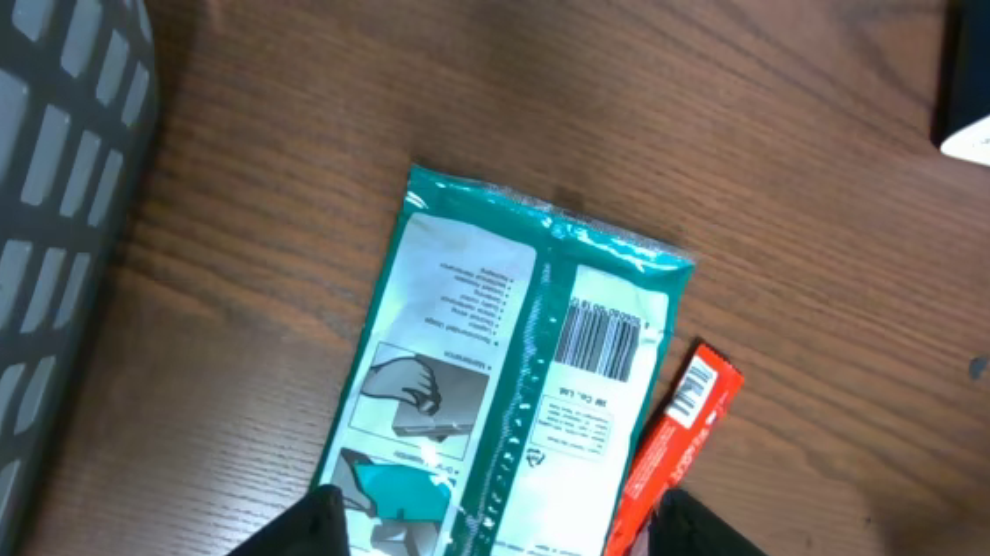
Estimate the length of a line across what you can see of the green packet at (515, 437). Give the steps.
True size ≈ 13.0 cm
Edge pixels: (347, 384), (623, 471)
Size in pixels = sqrt((623 - 347)^2 + (471 - 384)^2) = 289 px
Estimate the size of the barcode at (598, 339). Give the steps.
True size ≈ 3.5 cm
Edge pixels: (562, 329), (634, 350)
Size in pixels = sqrt((634 - 562)^2 + (350 - 329)^2) = 75 px
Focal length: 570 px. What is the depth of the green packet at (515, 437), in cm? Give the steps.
Depth = focal length * true size / size in pixels = 570 * 13.0 / 289 = 25.6 cm
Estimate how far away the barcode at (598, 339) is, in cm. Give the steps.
Depth = focal length * true size / size in pixels = 570 * 3.5 / 75 = 26.6 cm
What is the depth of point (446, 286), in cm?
25.1
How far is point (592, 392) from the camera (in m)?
0.259
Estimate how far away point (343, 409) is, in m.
0.244
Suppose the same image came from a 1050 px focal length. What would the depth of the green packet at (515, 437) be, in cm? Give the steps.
Depth = focal length * true size / size in pixels = 1050 * 13.0 / 289 = 47.2 cm
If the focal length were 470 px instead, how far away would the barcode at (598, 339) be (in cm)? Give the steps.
Depth = focal length * true size / size in pixels = 470 * 3.5 / 75 = 21.9 cm
